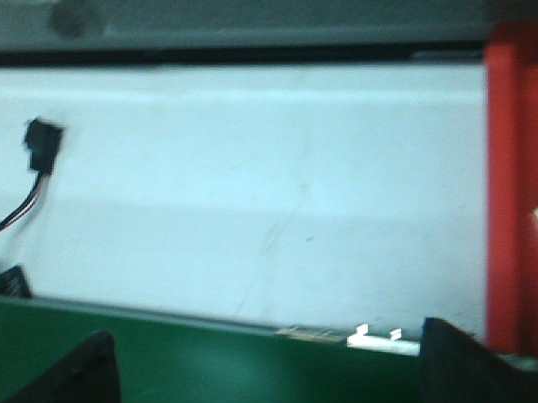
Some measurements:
(1) Which direction, right or left, takes the gripper farther from the small black connector @ x=42, y=139? Format: JSON
Solution: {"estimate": "right"}
(2) Up or down in the image: which way must the small black connector @ x=42, y=139 move to reach the red tray @ x=536, y=60? Format: JSON
Solution: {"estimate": "up"}
(3) Which direction, right or left, takes the gripper closer to the red tray @ x=536, y=60? Format: JSON
Solution: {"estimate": "right"}
